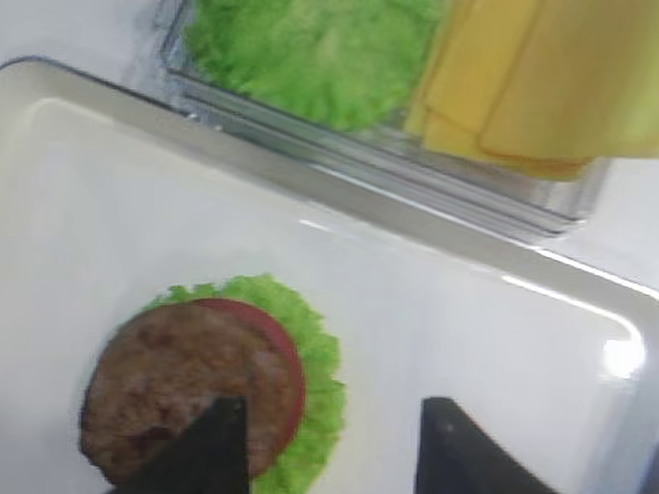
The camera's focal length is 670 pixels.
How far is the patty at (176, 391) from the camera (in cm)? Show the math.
True span ≈ 9.3 cm
Endpoints: (86, 396), (295, 386)
Apparent span = √((295 - 86)² + (396 - 386)²) = 209 px
Depth = focal length · true span / apparent span = 670 · 9.3 / 209 = 29.8 cm
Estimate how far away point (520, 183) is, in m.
0.298
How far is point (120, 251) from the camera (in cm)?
34.4
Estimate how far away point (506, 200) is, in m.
0.288
